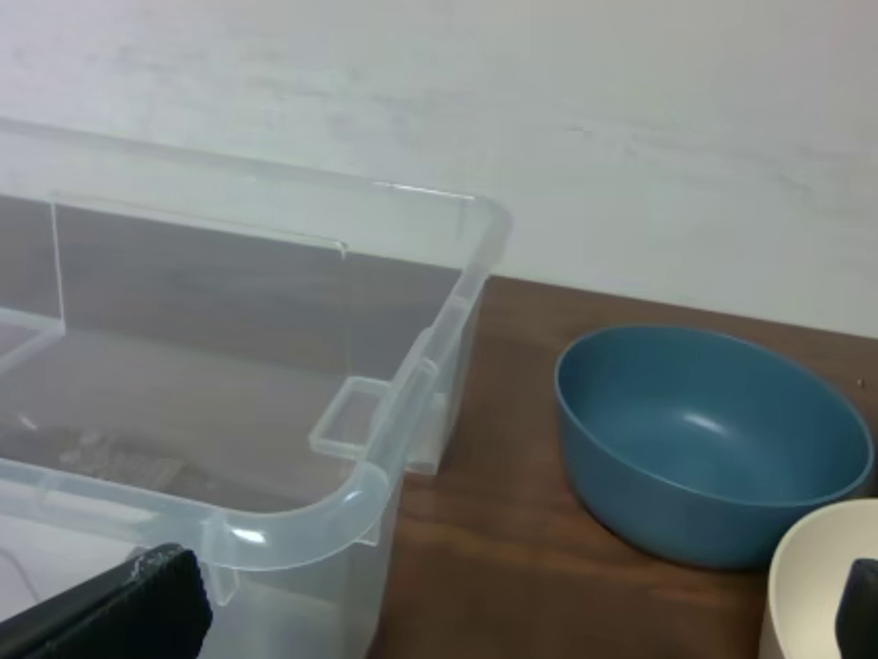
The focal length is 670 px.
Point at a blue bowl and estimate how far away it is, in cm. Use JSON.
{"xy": [715, 441], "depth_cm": 41.4}
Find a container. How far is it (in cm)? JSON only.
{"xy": [170, 320], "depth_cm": 43.6}
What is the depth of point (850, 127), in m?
0.503
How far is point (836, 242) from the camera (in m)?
0.552
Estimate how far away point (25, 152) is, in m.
0.390
